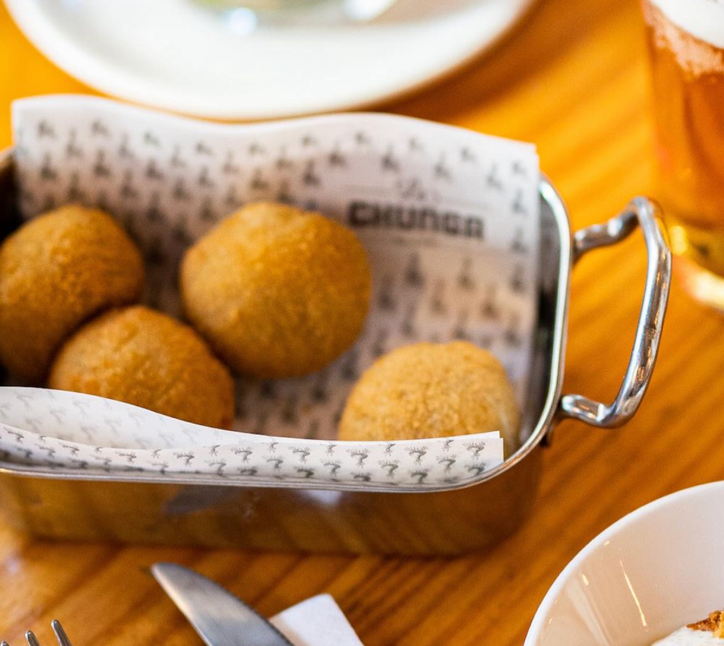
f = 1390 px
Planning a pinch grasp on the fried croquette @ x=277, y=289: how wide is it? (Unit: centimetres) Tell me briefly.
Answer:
For the fried croquette @ x=277, y=289, the width is 4 cm.
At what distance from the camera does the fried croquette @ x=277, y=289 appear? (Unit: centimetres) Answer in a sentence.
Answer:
The distance between the lens and the fried croquette @ x=277, y=289 is 34 cm.
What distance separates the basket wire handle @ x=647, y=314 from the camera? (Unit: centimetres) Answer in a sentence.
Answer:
From the viewpoint of this photo, the basket wire handle @ x=647, y=314 is 29 cm away.
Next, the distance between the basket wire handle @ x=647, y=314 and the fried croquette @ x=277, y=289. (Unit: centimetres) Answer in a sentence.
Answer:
Measured in 3D, the distance from the basket wire handle @ x=647, y=314 to the fried croquette @ x=277, y=289 is 9 cm.
